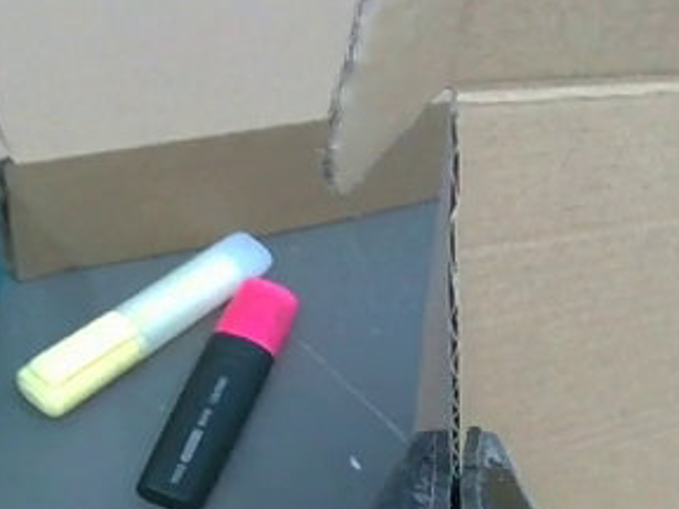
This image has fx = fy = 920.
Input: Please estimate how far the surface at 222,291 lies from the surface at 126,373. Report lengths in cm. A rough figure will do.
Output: Just about 5 cm.
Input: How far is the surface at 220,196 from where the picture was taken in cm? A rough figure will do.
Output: Approximately 41 cm.
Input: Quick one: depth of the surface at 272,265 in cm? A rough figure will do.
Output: Looks like 43 cm.
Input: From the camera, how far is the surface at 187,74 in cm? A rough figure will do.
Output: It's roughly 41 cm from the lens.
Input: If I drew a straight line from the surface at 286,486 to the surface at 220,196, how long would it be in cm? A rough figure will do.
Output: They're about 13 cm apart.
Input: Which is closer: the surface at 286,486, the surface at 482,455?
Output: That's the surface at 482,455.
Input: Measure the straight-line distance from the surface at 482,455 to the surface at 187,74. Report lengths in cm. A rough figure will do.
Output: About 31 cm.
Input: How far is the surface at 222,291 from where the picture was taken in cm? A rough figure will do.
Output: Approximately 40 cm.
